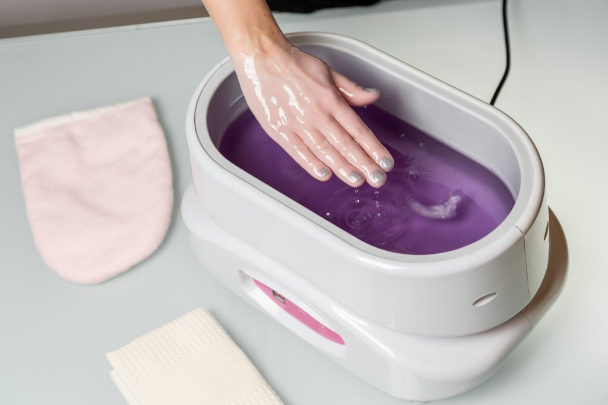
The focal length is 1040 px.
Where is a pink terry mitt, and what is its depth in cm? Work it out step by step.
Pixel: (97, 188)
Edge pixels: (87, 283), (104, 107)
Apparent span = √((104 − 87)² + (283 − 107)²) = 177 px
True span ≈ 18.8 cm
Distance from the camera = focal length × true span ÷ apparent span = 1040 × 18.8 ÷ 177 = 110.5 cm
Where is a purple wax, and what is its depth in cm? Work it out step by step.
Pixel: (397, 207)
Edge pixels: (219, 149), (506, 215)
Apparent span = √((506 − 219)² + (215 − 149)²) = 294 px
True span ≈ 26.3 cm
Distance from the camera = focal length × true span ÷ apparent span = 1040 × 26.3 ÷ 294 = 93.0 cm
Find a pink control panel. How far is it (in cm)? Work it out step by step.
Pixel: (299, 313)
Edge pixels: (253, 278), (343, 343)
Apparent span = √((343 − 253)² + (343 − 278)²) = 111 px
True span ≈ 10.0 cm
Distance from the camera = focal length × true span ÷ apparent span = 1040 × 10.0 ÷ 111 = 93.7 cm
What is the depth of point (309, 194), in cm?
93.3
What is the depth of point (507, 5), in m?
1.242
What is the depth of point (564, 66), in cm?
116.6
